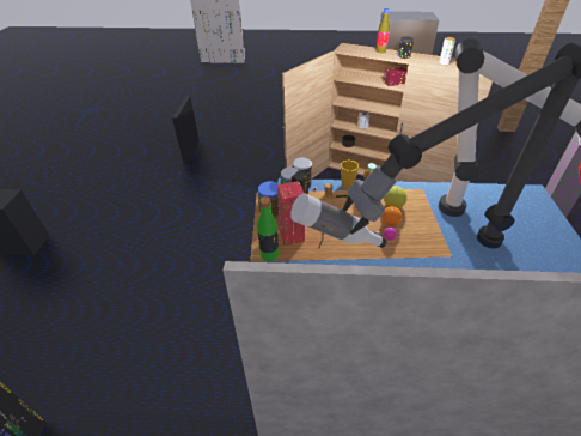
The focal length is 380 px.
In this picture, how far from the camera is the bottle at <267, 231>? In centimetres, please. 111.4 cm
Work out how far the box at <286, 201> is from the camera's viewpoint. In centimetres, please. 112.2 cm
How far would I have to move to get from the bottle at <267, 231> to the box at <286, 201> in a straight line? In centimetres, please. 10.5 cm
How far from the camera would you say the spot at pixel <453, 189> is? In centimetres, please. 128.0 cm
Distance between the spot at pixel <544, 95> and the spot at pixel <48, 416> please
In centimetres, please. 206.6 cm
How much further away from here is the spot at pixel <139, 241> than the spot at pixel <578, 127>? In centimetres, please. 123.0 cm
